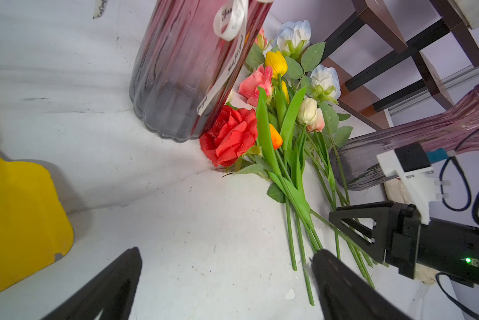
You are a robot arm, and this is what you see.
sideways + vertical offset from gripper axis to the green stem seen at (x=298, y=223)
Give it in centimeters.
10.6 centimeters to the right, 12.1 centimeters down
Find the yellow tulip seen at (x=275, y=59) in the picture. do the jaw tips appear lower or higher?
lower
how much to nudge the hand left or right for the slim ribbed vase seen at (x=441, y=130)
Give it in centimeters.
30.9 centimeters to the right
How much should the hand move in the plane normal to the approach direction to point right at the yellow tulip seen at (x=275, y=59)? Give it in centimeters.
7.9 centimeters to the right, 9.0 centimeters up
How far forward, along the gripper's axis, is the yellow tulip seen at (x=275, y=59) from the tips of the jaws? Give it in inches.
11.1 inches
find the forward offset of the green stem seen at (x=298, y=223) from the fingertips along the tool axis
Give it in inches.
5.5 inches
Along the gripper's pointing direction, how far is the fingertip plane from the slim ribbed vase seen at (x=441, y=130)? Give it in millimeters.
186 millimeters
